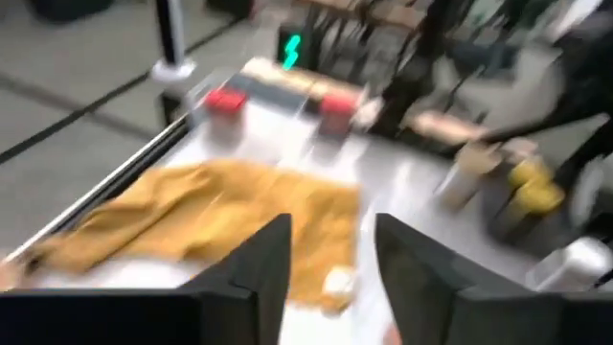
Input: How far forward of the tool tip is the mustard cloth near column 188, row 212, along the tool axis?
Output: 31.5 cm.
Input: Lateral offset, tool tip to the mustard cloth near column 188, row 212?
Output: Left 18.9 cm.
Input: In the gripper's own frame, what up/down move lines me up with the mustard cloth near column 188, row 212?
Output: Down 15.2 cm.
